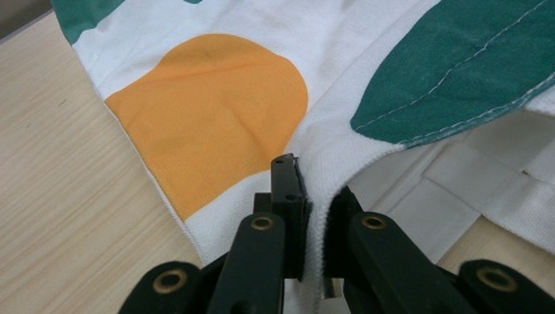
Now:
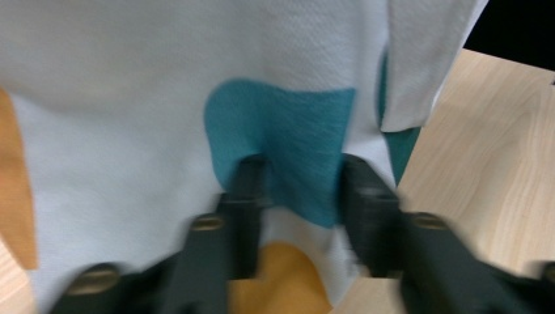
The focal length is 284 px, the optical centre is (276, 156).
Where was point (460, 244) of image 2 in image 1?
on the gripper
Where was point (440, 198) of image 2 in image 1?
out of view
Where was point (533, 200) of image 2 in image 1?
out of view
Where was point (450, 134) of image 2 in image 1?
out of view
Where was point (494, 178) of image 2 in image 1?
out of view
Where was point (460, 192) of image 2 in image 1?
out of view
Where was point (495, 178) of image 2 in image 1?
out of view
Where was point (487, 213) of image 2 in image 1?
out of view
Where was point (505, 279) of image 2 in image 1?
on the gripper
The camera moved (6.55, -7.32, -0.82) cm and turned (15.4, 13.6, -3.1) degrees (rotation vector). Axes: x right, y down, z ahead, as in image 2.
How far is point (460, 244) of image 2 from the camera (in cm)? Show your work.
Same point in image 1: it moves with the camera, so can't triangulate
Depth by eye ~ 6.2 cm
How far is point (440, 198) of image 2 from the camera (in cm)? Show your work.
Same point in image 1: out of view, so can't triangulate
Depth by eye ~ 23.6 cm
